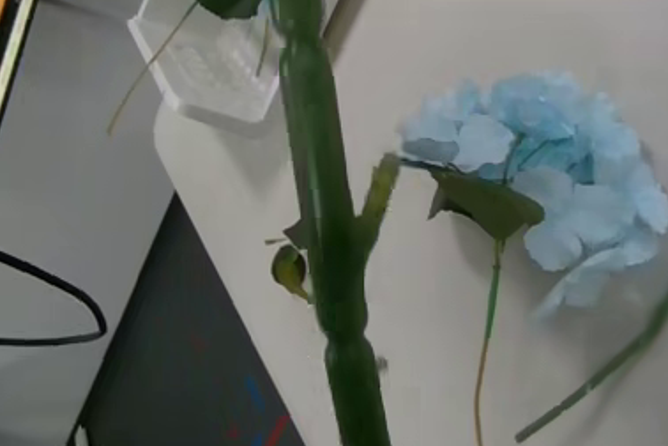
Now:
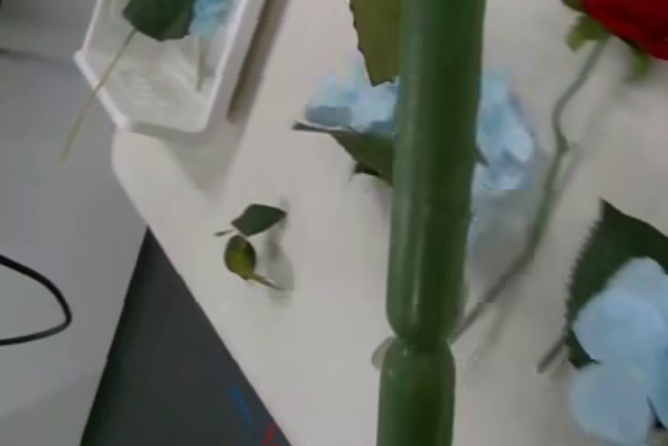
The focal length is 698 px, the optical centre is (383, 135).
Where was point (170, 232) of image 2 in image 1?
[212, 228]
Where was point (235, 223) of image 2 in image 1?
[288, 233]
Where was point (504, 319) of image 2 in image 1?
[607, 408]
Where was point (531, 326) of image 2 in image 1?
[642, 425]
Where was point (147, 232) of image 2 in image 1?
[178, 200]
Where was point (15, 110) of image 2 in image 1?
[57, 59]
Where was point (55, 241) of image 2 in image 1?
[84, 194]
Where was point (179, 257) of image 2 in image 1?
[218, 251]
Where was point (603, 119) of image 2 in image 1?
out of view
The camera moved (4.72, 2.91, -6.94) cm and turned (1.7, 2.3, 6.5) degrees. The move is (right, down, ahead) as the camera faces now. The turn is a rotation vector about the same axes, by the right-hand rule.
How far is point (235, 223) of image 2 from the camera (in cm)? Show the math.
In image 1: (288, 233)
Lens distortion: small
Corrected for the turn = (288, 233) rotated by (-1.7, -2.3, -6.5) degrees = (272, 267)
Disparity in y = 267 - 223 = 44 px
Pixels from centre = 267 - 135 = 132 px
Depth = (focal length · move down - pixels from centre · move ahead) / disparity = (698 · 2.91 - 132 · (-6.94)) / 44 = (2031.18 - (-916.08)) / 44 = 2947.26 / 44 = 67.0 cm
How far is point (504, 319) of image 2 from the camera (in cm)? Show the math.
In image 1: (607, 408)
Lens distortion: small
Corrected for the turn = (607, 408) rotated by (-1.7, -2.3, -6.5) degrees = (609, 403)
Disparity in x = 609 - 504 = 105 px
Pixels from centre = 609 - 383 = 226 px
Depth = (focal length · move right - pixels from centre · move ahead) / disparity = (698 · 4.72 - 226 · (-6.94)) / 105 = (3294.56 - (-1568.44)) / 105 = 4863 / 105 = 46.3 cm
